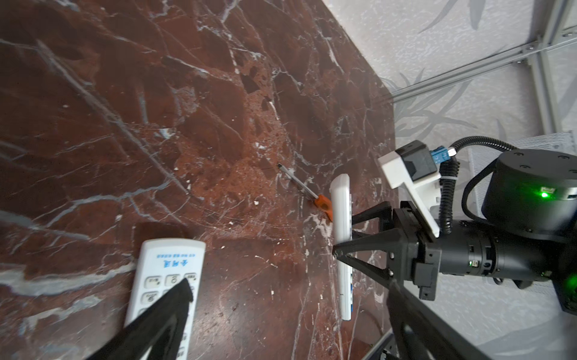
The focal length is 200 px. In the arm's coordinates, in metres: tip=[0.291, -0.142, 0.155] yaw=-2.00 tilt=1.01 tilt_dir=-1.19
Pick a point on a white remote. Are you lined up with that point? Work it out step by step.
White remote: at (171, 259)
Where the gripper would land if lowered straight down: (181, 262)
Gap right in the picture ≈ -0.008 m
Gap up in the picture ≈ 0.004 m
Picture right, in the arm's axes = (cos(yaw), sin(yaw)) = (cos(-2.00), sin(-2.00)) = (-0.416, -0.909)
Picture up, in the arm's axes = (-sin(yaw), cos(yaw)) = (0.909, -0.416)
Move = gap right * picture right + gap up * picture up = -0.008 * (-0.416, -0.909) + 0.004 * (0.909, -0.416) = (0.007, 0.006) m
New position = tip + move = (0.291, -0.142) + (0.007, 0.006) = (0.298, -0.136) m
Distance to move = sqrt(0.007^2 + 0.006^2) = 0.009 m
Lined up (within 0.02 m)? 0.009 < 0.02, so yes
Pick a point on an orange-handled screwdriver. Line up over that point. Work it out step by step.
Orange-handled screwdriver: at (321, 201)
Where the gripper would land if lowered straight down: (181, 262)
Gap right in the picture ≈ 0.219 m
Gap up in the picture ≈ 0.062 m
Picture right, in the arm's axes = (cos(yaw), sin(yaw)) = (cos(-2.00), sin(-2.00)) = (-0.416, -0.909)
Picture up, in the arm's axes = (-sin(yaw), cos(yaw)) = (0.909, -0.416)
Move = gap right * picture right + gap up * picture up = 0.219 * (-0.416, -0.909) + 0.062 * (0.909, -0.416) = (-0.035, -0.225) m
New position = tip + move = (0.291, -0.142) + (-0.035, -0.225) = (0.256, -0.367) m
Distance to move = sqrt((-0.035)^2 + (-0.225)^2) = 0.228 m
Lined up before the move (within 0.02 m)? 0.228 >= 0.02, so no
